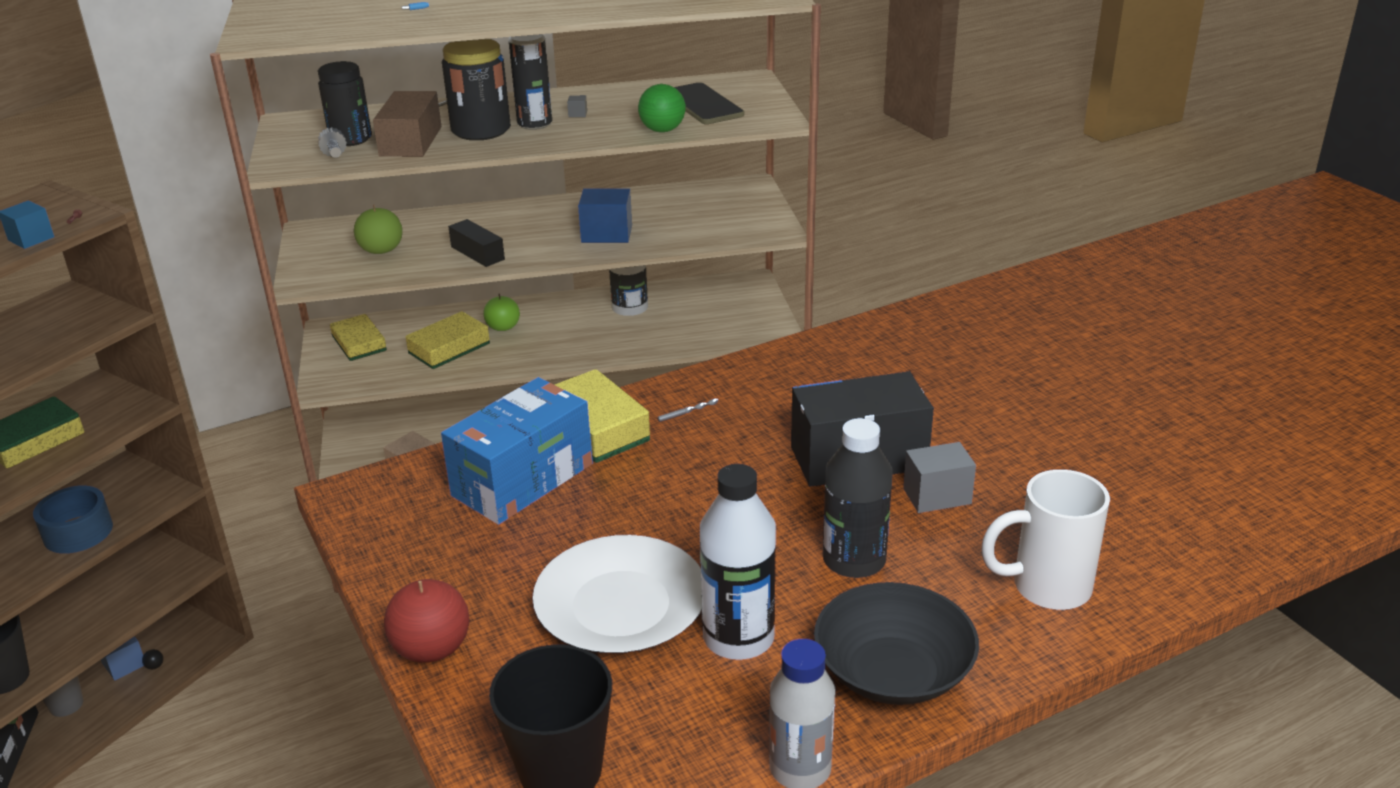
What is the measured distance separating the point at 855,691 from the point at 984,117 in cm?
318.3

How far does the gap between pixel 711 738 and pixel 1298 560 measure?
21.45 inches

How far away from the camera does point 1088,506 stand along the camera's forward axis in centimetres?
110.1

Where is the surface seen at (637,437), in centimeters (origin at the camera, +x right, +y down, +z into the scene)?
(-6.2, 4.3, 130.1)

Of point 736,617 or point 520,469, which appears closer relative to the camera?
point 736,617

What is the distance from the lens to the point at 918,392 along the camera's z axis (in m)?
1.25

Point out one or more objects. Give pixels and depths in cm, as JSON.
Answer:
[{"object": "mug", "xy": [1054, 539], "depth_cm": 106.2}, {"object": "block", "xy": [939, 477], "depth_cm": 119.2}]

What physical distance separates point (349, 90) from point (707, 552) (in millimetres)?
1135

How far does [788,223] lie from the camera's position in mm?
2084

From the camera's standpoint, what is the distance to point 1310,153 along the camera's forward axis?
11.932 feet

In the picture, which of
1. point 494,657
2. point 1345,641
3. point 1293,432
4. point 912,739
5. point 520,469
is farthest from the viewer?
point 1345,641

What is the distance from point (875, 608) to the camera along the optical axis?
3.524ft

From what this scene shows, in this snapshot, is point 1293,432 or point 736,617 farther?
point 1293,432

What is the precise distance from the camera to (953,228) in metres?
3.30

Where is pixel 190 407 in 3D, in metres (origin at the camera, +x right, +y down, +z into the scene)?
(-1.042, 0.028, 2.696)

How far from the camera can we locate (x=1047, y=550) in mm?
1071

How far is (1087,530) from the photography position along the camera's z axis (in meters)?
1.05

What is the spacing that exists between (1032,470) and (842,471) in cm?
26.3
